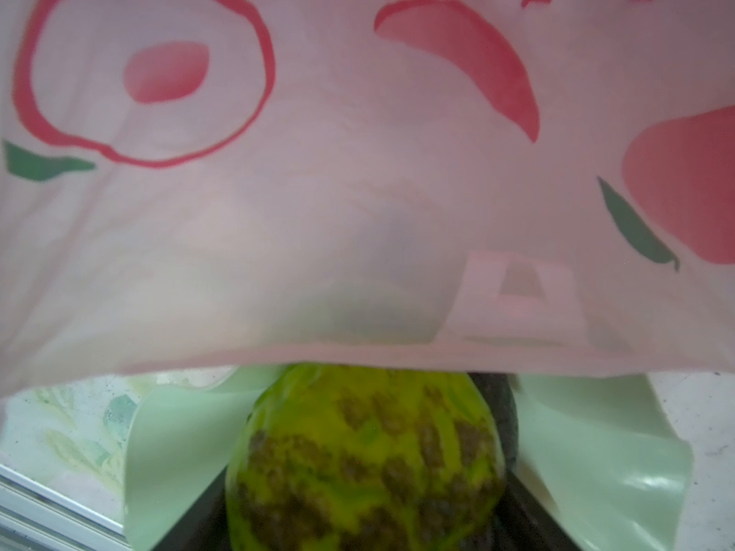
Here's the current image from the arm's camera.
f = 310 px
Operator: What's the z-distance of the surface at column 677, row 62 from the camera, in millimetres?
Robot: 123mm
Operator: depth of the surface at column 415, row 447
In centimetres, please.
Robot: 6.2cm
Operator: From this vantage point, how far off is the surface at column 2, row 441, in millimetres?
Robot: 184mm
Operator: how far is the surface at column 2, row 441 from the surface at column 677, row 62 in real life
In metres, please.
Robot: 0.388m
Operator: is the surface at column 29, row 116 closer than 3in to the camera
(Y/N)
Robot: N
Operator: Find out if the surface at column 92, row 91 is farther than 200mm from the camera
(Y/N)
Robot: N
